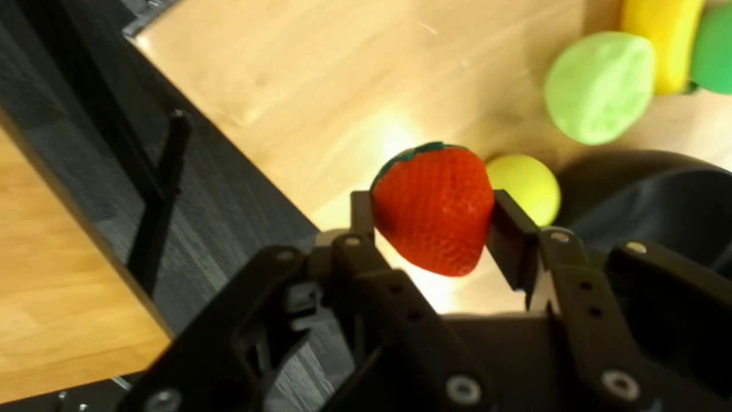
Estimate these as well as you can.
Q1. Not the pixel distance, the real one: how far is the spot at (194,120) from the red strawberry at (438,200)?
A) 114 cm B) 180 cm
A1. A

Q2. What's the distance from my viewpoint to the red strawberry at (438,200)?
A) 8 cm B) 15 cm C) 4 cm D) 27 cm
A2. B

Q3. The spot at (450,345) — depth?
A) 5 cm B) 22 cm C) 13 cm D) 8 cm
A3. D

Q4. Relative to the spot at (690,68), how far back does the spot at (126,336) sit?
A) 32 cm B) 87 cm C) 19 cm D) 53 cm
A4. A

